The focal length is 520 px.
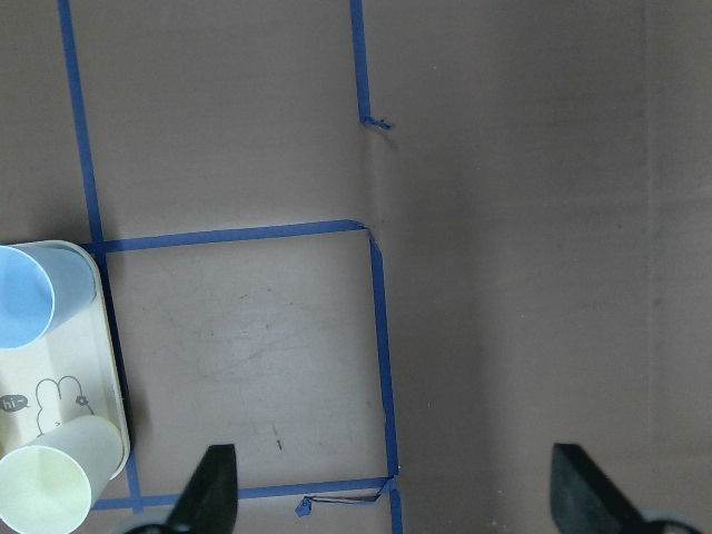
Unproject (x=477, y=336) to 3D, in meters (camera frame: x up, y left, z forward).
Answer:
(-0.060, -0.106, 0.458)

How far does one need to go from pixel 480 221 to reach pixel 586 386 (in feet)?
0.587

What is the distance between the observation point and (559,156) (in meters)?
0.438

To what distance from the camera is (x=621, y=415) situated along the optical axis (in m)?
0.468

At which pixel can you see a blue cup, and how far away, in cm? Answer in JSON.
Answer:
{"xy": [22, 306], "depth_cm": 42.8}

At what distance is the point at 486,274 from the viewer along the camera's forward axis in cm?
45.1

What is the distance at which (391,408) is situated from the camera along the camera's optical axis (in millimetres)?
467

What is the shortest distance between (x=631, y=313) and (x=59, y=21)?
0.546 meters

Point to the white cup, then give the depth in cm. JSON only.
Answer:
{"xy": [55, 484], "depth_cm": 44.6}

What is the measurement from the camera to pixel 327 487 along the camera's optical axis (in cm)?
47.5

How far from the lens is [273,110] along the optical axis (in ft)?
1.420

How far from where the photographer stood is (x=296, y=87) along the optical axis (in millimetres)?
431

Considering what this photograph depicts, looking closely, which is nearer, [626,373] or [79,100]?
[79,100]

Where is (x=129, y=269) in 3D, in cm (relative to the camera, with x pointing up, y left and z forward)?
(-0.1, 20.0, 45.1)

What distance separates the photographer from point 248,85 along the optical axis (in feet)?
1.412

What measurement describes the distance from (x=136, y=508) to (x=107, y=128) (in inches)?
13.60

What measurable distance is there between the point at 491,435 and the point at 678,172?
0.922 feet

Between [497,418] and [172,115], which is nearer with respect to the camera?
[172,115]

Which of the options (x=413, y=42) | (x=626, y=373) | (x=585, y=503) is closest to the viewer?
(x=585, y=503)
